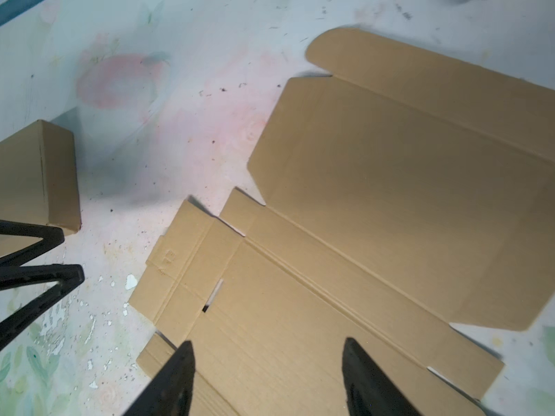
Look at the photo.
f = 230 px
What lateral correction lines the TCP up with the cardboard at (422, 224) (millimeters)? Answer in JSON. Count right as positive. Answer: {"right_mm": 142}
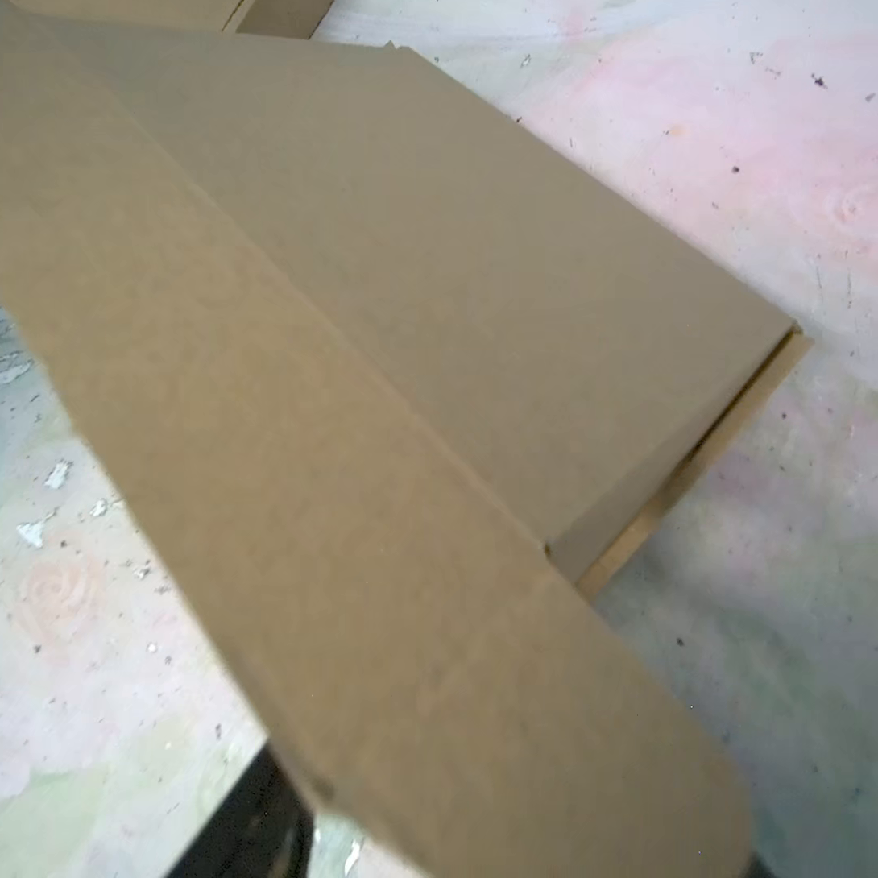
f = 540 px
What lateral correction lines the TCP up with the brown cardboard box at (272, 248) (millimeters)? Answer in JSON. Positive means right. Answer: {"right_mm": -34}
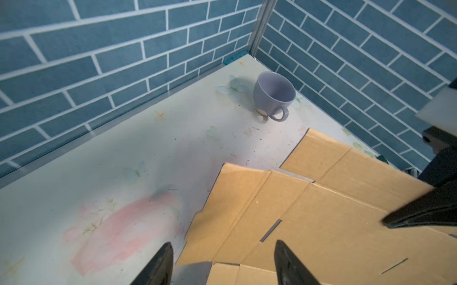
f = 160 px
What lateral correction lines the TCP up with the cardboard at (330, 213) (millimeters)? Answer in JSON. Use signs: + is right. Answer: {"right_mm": 110}
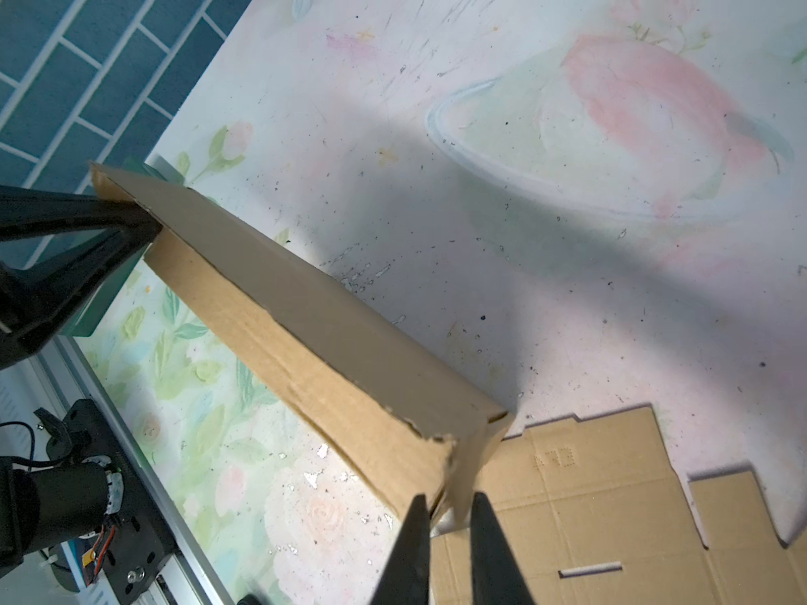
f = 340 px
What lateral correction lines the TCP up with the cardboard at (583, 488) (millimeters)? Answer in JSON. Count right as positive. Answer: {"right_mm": 96}
